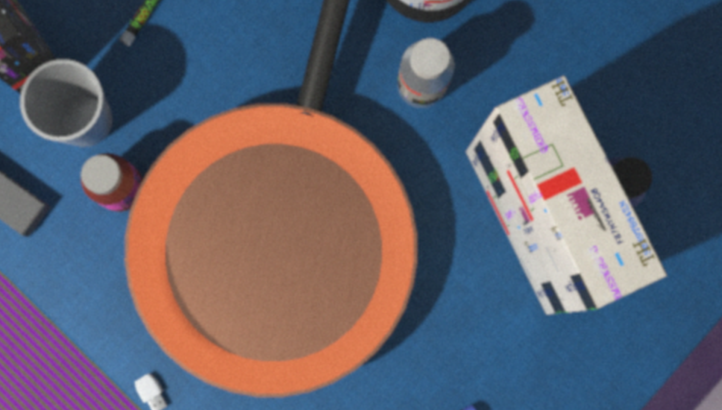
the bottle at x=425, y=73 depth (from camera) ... 0.914 m
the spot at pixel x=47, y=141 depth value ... 1.002 m
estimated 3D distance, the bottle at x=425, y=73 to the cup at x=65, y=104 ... 0.318 m
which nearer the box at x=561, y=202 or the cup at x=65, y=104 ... The box
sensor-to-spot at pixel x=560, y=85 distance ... 0.814 m
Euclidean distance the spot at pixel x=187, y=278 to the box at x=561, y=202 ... 0.345 m
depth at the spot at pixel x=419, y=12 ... 0.992 m
